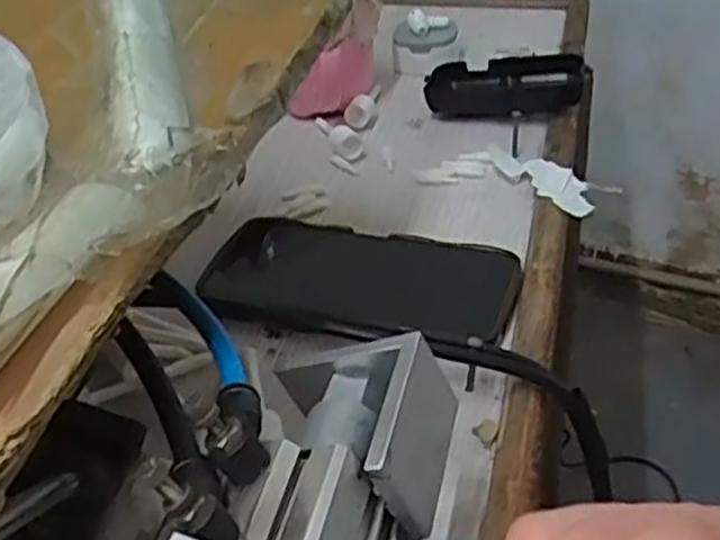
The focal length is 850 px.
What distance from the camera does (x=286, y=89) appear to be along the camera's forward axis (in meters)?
0.343

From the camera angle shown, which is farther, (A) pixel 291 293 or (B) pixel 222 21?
(A) pixel 291 293

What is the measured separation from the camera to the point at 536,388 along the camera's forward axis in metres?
0.387

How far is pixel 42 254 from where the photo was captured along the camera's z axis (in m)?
0.238

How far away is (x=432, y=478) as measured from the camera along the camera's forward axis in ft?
0.906

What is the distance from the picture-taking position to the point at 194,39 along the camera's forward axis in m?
0.371

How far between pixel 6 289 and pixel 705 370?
55.10 inches

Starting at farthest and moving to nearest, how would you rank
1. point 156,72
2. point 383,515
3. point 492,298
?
point 492,298 > point 156,72 > point 383,515

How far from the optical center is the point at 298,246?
19.56 inches

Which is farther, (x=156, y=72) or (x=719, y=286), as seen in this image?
(x=719, y=286)

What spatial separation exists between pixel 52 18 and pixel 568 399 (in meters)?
0.299

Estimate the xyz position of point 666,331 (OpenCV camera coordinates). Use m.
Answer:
(0.558, 0.112, 1.546)

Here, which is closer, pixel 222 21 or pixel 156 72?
pixel 156 72

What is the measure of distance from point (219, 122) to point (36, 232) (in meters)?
0.093

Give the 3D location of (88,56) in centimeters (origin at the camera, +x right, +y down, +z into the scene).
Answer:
(-11.7, -9.2, 36.7)

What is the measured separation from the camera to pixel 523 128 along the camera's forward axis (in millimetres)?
599

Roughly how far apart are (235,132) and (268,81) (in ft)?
0.121

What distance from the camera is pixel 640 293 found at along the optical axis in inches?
62.00

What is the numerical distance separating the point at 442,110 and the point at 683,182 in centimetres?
96.6

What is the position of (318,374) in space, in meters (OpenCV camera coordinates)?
(-0.015, 0.038, 0.313)

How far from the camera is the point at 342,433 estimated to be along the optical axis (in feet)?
0.922

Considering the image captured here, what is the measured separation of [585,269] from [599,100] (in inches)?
12.77

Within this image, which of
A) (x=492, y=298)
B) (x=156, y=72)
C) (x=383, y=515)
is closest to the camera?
(x=383, y=515)
